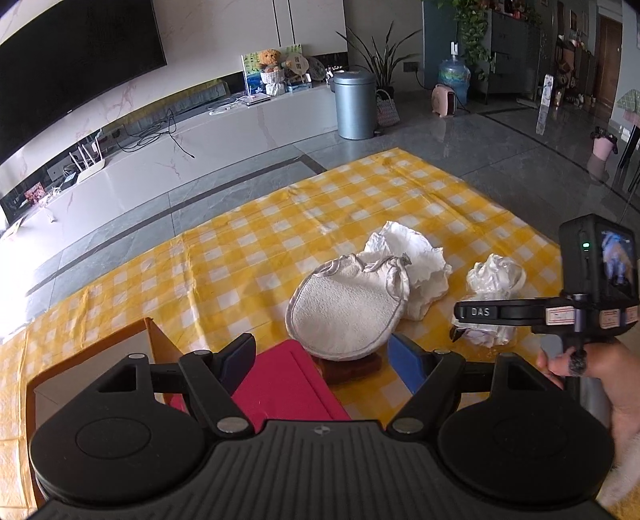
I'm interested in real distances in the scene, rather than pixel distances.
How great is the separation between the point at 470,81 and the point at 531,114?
0.702 metres

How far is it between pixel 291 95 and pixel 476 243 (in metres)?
1.511

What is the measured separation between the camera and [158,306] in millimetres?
412

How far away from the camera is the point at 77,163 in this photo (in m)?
1.245

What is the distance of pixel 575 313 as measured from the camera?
136 mm

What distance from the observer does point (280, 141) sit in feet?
5.500

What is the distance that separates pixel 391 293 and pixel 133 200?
5.339 ft

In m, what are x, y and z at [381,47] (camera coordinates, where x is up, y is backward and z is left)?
(1.654, -1.763, -0.445)

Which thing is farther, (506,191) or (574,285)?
(506,191)

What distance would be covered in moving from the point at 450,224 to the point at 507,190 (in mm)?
1080

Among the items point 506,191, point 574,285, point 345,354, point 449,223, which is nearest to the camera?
point 574,285

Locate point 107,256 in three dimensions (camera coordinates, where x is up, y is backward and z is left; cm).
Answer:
(5.6, -120.1, 105.6)

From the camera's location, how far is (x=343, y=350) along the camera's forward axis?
0.296 metres

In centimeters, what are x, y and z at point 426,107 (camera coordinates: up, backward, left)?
(128.8, -205.9, -84.1)

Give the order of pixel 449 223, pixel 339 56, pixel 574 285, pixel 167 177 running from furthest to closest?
pixel 339 56, pixel 167 177, pixel 449 223, pixel 574 285

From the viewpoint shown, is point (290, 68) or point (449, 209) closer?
point (449, 209)

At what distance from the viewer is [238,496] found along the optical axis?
0.042m

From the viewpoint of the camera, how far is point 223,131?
146.8cm

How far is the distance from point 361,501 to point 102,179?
1.764 meters

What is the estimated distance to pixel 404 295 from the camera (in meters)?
0.323

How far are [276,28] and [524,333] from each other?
1.964m

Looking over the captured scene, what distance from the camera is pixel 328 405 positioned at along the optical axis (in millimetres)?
191

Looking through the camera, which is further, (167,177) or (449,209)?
(167,177)
